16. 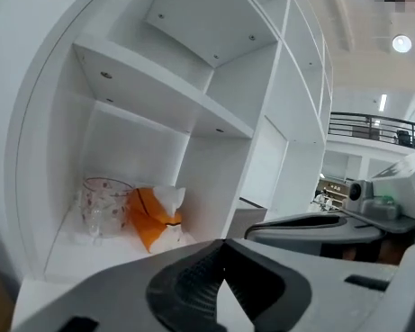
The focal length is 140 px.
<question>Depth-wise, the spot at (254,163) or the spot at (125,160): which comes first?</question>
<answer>spot at (125,160)</answer>
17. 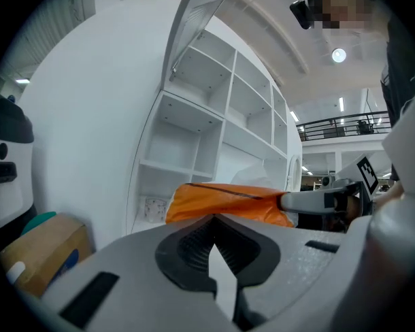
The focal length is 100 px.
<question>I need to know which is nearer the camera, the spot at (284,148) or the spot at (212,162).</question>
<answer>spot at (212,162)</answer>
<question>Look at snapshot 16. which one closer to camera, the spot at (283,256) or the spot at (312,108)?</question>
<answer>spot at (283,256)</answer>
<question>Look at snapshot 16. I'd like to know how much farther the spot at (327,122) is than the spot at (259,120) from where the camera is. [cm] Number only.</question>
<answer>41.1</answer>
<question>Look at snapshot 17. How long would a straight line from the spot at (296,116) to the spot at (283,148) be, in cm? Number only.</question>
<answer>480.5</answer>
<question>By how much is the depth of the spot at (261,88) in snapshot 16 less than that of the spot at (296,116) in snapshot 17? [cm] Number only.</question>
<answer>323.4</answer>
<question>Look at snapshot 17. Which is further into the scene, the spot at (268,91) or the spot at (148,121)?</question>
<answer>spot at (268,91)</answer>
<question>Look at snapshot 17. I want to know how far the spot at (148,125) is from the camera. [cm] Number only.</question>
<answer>28.2</answer>
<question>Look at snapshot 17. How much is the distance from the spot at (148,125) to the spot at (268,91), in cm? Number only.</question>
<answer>92.7</answer>
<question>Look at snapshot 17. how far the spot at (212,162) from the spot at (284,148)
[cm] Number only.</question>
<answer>74.5</answer>
